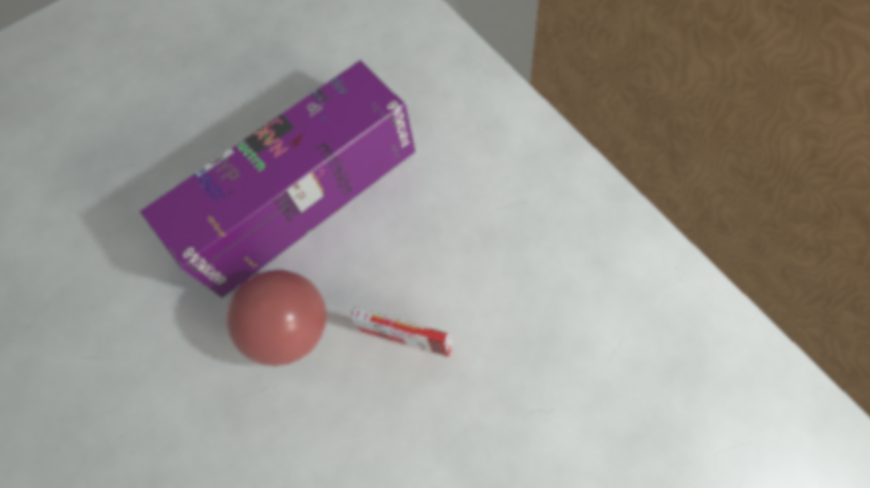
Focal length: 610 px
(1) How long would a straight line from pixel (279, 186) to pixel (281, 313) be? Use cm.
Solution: 7.6
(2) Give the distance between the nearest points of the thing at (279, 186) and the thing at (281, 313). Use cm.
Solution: 1.8
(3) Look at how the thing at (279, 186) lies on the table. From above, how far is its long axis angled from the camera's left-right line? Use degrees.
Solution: 40
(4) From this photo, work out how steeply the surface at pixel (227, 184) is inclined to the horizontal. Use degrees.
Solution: 0
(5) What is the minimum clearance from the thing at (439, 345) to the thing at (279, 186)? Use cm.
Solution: 7.4
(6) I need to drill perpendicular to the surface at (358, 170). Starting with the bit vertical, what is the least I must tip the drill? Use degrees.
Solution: 90
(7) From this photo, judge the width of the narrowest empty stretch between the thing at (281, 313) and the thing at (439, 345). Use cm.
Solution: 1.7
